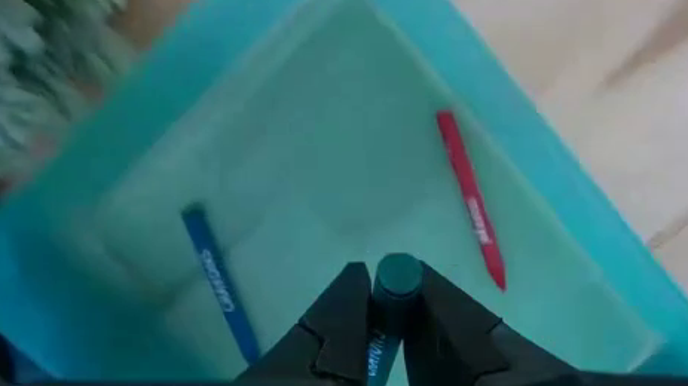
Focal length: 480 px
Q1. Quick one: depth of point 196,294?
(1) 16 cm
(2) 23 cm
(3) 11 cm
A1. (2)

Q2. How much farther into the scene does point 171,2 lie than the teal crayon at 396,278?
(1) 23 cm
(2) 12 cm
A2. (2)

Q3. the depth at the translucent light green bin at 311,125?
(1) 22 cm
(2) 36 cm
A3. (1)

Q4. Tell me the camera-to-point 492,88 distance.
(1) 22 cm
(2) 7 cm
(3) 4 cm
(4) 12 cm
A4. (1)

